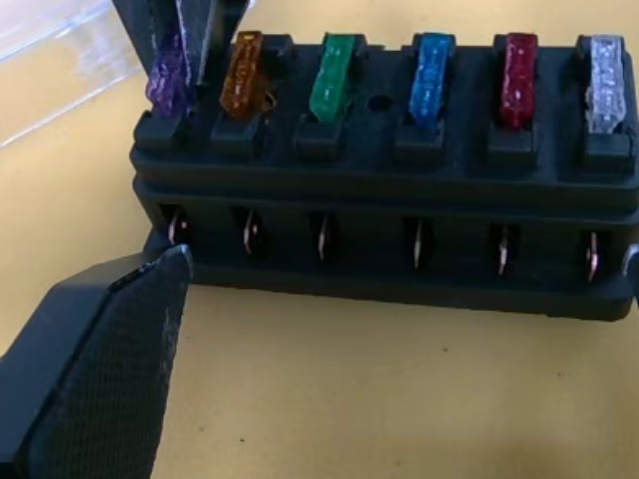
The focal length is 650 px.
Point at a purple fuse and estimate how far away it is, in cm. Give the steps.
Position in the image: (172, 94)
Edges: (158, 45), (175, 117)
Size in the image = sqrt((175 - 158)^2 + (117 - 45)^2) = 74 px
Physical size ≈ 1.3 cm
Depth = focal length * physical size / size in the image = 650 * 1.3 / 74 = 11.4 cm
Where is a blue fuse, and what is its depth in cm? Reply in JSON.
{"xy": [433, 53], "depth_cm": 11.3}
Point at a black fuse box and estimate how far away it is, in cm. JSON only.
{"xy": [458, 213], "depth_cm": 10.9}
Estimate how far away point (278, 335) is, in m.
0.12
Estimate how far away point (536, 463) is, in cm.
10.4
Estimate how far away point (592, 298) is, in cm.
11.2
